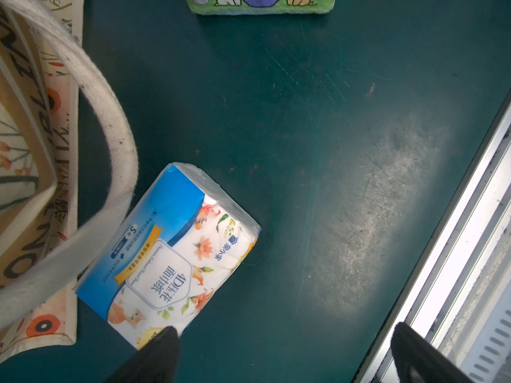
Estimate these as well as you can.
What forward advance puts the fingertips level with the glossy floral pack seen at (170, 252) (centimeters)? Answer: Approx. 6.0 centimeters.
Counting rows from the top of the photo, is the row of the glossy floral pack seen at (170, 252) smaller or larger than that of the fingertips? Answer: The row number is smaller for the glossy floral pack seen at (170, 252).
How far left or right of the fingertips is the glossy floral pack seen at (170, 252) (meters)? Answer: Looks like 0.082 meters to the left.
